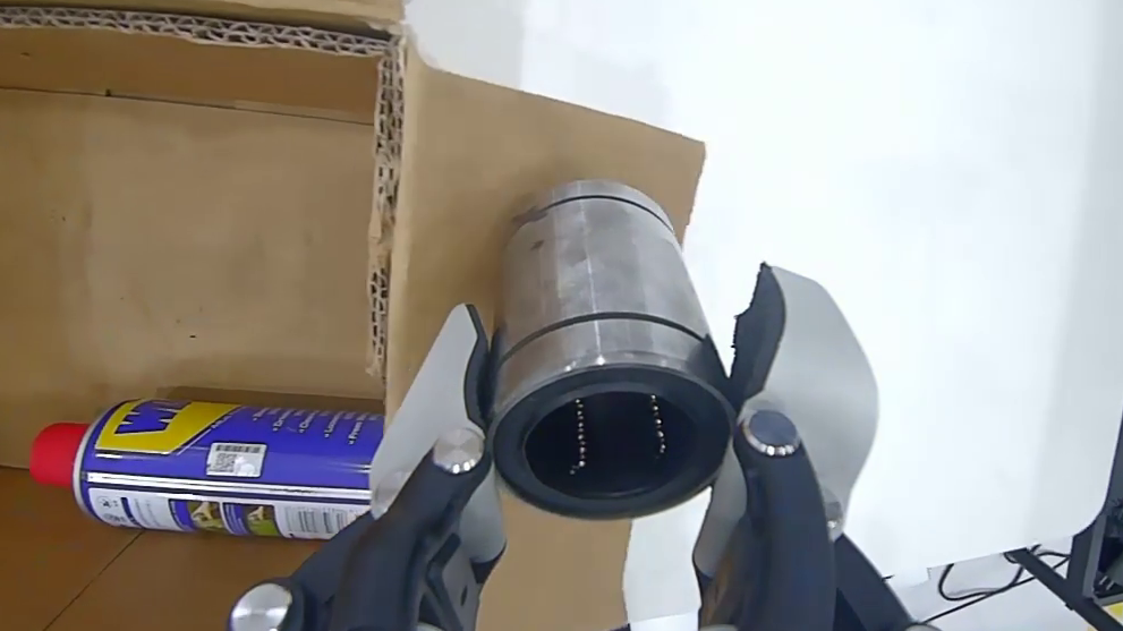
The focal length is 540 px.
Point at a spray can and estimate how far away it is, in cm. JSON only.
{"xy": [153, 465], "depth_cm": 25.3}
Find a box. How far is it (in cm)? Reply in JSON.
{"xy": [179, 153], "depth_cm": 27.2}
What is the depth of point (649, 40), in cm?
28.1
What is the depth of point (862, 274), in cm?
32.1
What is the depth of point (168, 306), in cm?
29.1
